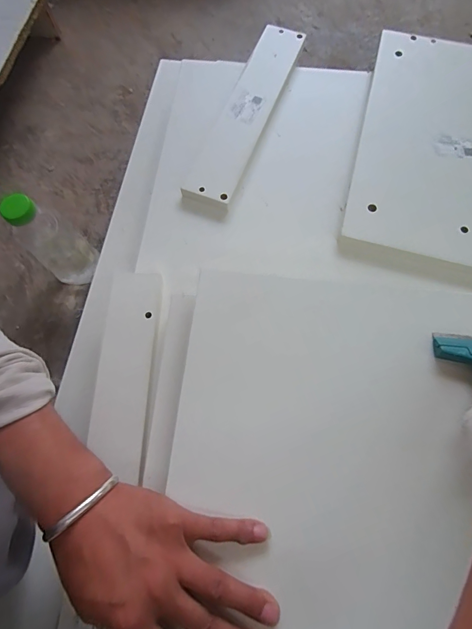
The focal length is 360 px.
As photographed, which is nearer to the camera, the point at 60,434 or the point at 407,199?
the point at 60,434

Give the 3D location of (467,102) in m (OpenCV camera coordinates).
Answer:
(0.344, -0.318, 0.495)

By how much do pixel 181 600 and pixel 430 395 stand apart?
268 mm

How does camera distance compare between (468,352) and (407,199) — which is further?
(407,199)

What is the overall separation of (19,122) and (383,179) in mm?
793

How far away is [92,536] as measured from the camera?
303 mm

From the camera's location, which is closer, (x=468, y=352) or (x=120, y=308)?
(x=468, y=352)

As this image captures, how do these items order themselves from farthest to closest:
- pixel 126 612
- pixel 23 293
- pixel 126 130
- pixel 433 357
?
pixel 126 130 → pixel 23 293 → pixel 433 357 → pixel 126 612

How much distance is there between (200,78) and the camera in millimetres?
543

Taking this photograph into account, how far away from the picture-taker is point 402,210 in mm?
464

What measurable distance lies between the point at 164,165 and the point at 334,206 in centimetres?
25.5

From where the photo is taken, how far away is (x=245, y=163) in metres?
0.491

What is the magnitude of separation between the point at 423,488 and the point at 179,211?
40.6cm

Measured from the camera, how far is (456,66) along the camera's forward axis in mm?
517

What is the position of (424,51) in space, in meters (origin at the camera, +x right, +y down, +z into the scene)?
(0.304, -0.427, 0.528)

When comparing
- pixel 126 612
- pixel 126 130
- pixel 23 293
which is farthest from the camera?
pixel 126 130

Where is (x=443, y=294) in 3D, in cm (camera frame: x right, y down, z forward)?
(23.3, -2.6, 40.4)

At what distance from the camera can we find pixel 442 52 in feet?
1.732

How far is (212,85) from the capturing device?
52.8 cm

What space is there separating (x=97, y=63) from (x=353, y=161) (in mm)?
698

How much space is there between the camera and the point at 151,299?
436 mm

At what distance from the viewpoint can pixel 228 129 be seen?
50.2 centimetres

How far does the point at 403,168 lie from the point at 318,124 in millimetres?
138
